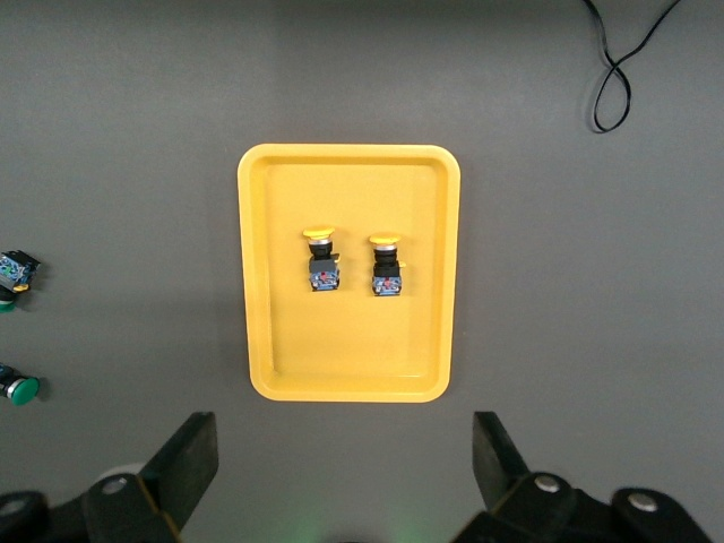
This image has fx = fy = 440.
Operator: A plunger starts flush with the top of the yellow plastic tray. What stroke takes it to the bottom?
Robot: 1 inch
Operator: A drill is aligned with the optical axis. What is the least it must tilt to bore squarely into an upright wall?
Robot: 77°
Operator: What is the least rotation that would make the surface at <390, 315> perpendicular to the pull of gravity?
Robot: 0°
